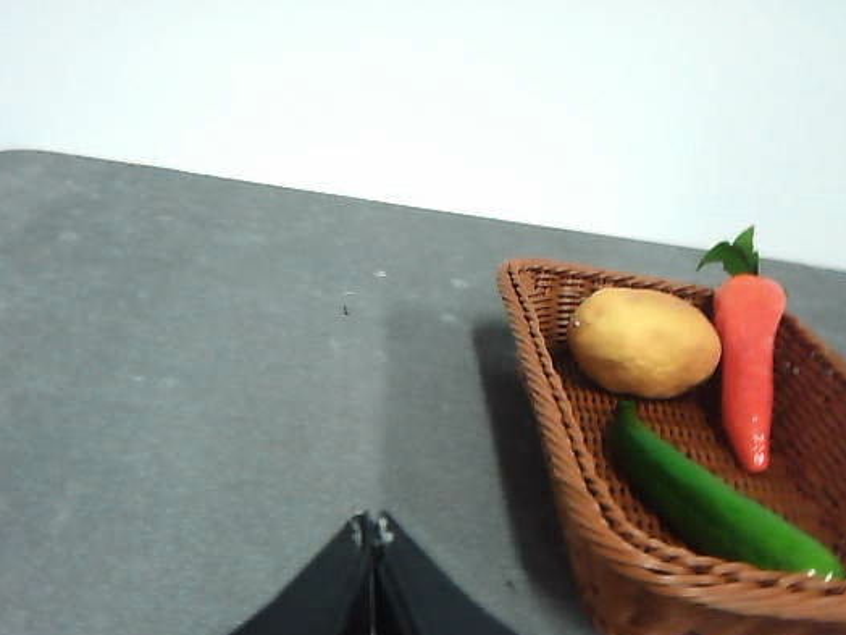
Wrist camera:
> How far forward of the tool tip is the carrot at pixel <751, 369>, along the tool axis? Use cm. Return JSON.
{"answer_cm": 27.6}
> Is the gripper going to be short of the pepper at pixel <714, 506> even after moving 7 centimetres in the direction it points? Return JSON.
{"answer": true}
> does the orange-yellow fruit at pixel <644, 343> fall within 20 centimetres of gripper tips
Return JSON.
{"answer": false}
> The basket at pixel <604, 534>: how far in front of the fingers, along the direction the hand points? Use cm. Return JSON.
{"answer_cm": 10.1}
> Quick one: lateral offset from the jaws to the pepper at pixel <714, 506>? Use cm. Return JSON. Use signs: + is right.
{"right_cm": 14.6}
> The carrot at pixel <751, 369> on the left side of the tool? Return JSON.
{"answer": false}
